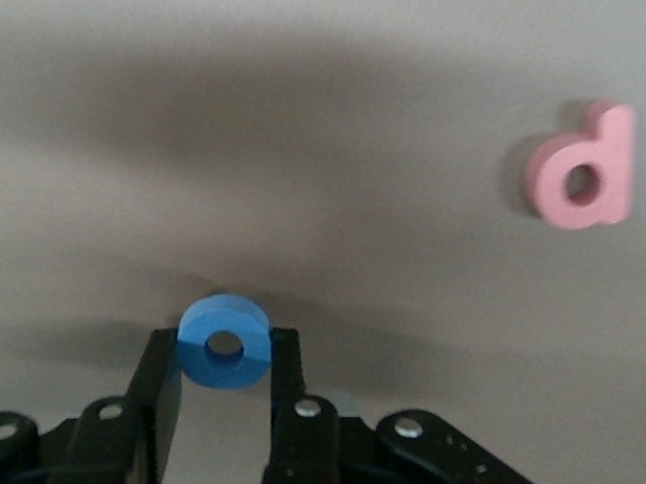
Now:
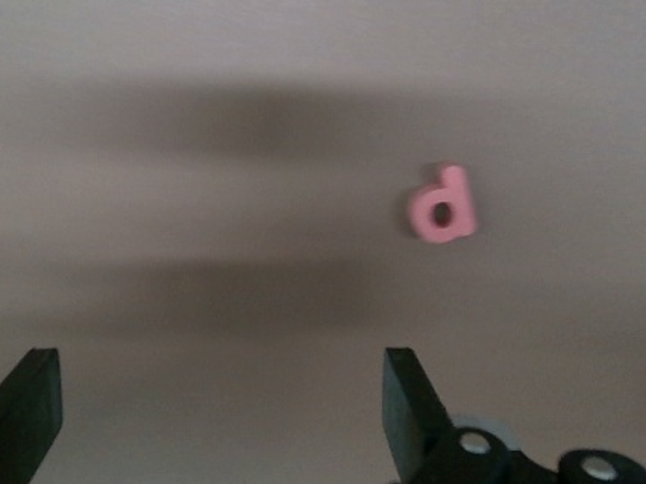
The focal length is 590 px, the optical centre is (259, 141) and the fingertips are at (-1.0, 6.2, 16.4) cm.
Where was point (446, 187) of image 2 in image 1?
[597, 139]
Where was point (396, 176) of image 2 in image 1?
[520, 112]
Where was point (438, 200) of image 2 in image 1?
[580, 161]
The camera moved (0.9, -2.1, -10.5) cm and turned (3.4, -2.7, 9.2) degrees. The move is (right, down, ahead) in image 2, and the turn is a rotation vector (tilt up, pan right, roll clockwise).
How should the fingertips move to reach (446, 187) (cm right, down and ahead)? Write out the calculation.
Same point in image 1: (597, 139)
Lens distortion: small
Corrected for the turn = (597, 139) rotated by (-3.4, 2.7, -9.2) degrees = (632, 117)
Disparity in x = 632 - 446 = 186 px
Pixels from centre = 632 - 259 = 373 px
Depth = (focal length * move right - pixels from centre * move ahead) / disparity = (590 * 0.9 - 373 * (-10.5)) / 186 = (531 - (-3916.5)) / 186 = 4447.5 / 186 = 23.9 cm
Right of the camera = (x - centre x) * depth / focal length = (446 - 259) * 23.9 / 590 = 7.6 cm
Down from the camera = (y - centre y) * depth / focal length = (187 - 141) * 23.9 / 590 = 1.9 cm
Offset = (right, down, depth) - fingertips = (7.6, 1.9, 23.9) - (-1.0, 6.2, 16.4) = (8.6, -4.3, 7.5) cm
Between the fingers? no
